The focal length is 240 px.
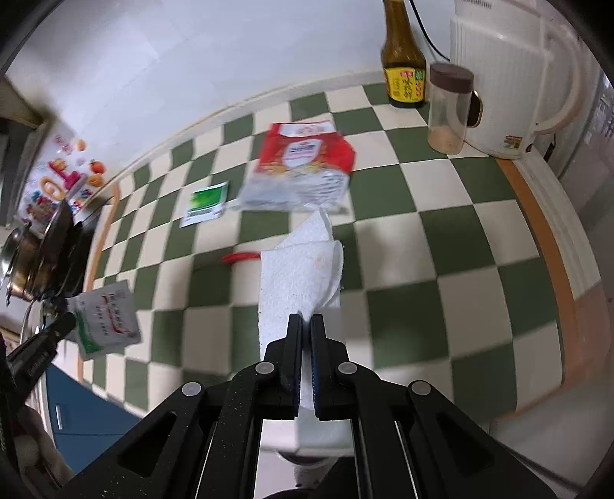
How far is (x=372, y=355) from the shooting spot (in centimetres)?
20.0

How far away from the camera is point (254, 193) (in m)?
0.32

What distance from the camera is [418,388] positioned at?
2.39 inches

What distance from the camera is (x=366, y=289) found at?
0.23 m

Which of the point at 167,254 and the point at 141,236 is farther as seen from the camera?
the point at 141,236

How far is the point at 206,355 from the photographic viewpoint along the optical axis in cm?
24.6

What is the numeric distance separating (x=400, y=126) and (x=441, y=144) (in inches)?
3.05

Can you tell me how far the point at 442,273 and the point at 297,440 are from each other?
0.723ft

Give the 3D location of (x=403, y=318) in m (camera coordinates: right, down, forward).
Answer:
(0.091, 0.054, 0.204)

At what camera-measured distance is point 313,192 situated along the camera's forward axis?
29.2 cm

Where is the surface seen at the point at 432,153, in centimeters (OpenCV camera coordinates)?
(17.1, -14.7, 26.7)

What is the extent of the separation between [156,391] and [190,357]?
9.2cm

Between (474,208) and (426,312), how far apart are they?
14.0 cm

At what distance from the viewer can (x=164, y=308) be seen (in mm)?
291

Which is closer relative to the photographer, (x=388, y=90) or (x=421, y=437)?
(x=421, y=437)

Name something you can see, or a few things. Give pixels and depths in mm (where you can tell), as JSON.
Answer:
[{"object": "sachet", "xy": [106, 317]}, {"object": "white kettle", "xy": [507, 77]}, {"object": "white paper towel", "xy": [297, 276], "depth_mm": 133}, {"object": "sauce bottle", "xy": [403, 65]}, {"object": "spice jar", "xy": [449, 109], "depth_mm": 201}]

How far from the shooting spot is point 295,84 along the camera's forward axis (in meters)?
0.37

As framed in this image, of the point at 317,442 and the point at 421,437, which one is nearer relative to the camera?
the point at 421,437
